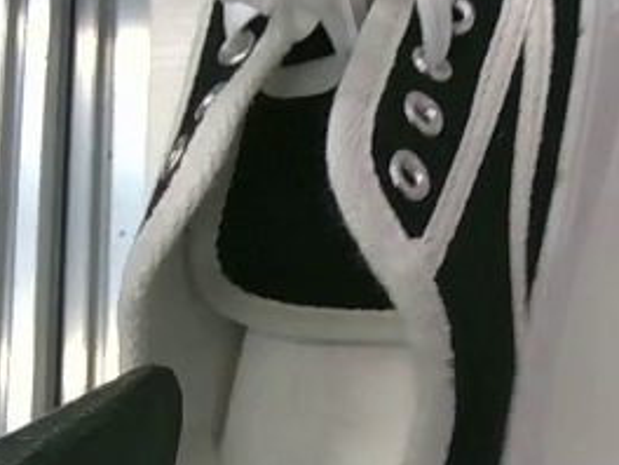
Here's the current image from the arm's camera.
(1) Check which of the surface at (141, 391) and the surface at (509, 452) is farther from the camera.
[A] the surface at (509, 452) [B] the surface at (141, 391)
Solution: A
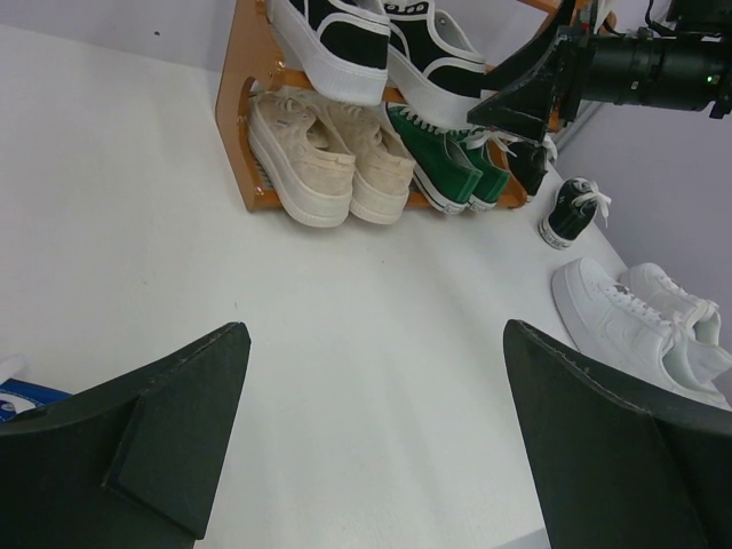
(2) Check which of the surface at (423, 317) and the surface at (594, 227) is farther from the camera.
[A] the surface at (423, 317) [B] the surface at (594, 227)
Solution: B
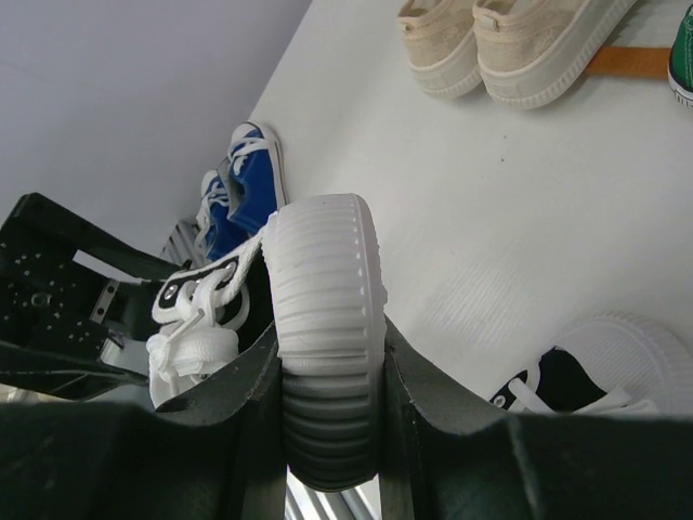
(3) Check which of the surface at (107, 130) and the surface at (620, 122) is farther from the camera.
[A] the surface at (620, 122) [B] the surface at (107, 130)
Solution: B
